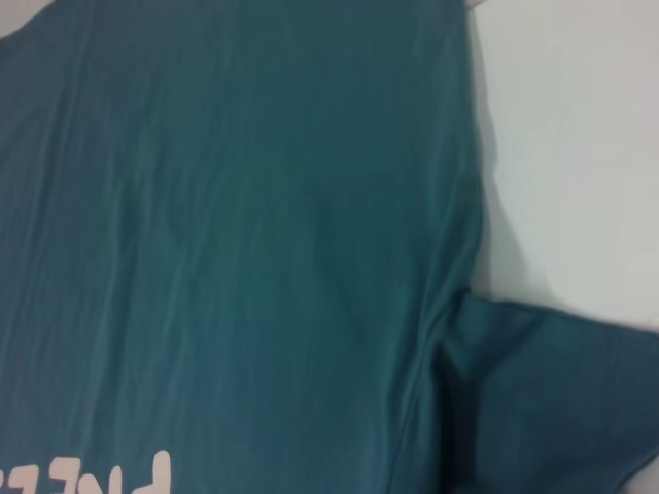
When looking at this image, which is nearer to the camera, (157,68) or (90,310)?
(90,310)

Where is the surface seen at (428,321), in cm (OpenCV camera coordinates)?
(3.8, 2.9, 25.1)

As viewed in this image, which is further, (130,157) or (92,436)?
(130,157)

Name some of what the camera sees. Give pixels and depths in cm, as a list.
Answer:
- shirt (258,227): 33.5 cm

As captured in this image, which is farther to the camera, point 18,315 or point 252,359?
point 18,315

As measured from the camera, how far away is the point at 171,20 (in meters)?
0.477

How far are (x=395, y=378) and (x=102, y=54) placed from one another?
40.9 centimetres

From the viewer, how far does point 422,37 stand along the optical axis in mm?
317

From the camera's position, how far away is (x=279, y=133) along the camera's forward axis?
356mm

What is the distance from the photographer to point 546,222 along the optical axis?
24.2cm

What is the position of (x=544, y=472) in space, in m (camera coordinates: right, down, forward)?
(0.069, 0.073, 0.207)

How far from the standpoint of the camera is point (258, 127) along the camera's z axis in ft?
1.211

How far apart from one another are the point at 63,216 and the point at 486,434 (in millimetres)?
360

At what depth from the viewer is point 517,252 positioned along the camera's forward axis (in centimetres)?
24.4

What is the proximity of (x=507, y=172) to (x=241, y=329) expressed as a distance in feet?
0.491

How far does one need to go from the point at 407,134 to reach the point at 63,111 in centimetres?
34.8

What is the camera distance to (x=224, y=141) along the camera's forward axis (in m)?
0.383

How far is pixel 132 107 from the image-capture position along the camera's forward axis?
1.515 feet
